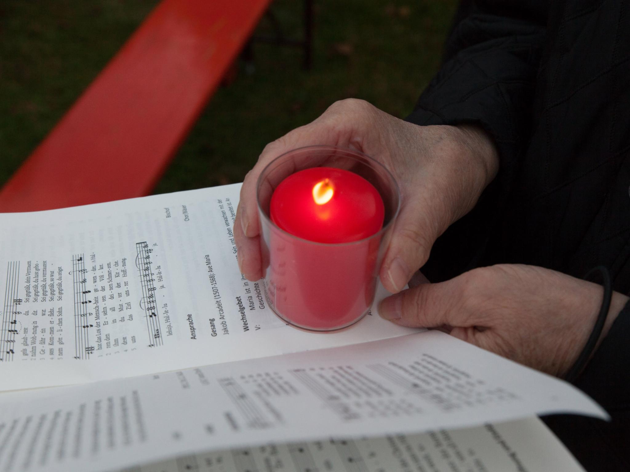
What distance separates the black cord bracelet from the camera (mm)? Somewhere near 306 mm.
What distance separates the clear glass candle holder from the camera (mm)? Somewhere near 294 mm.
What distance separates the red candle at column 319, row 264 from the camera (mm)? Somewhere near 294 mm.
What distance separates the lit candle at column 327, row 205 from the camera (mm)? Somewhere near 303 mm.
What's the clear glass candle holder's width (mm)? Something like 54 mm.
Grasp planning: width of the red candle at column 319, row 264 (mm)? It measures about 50 mm.
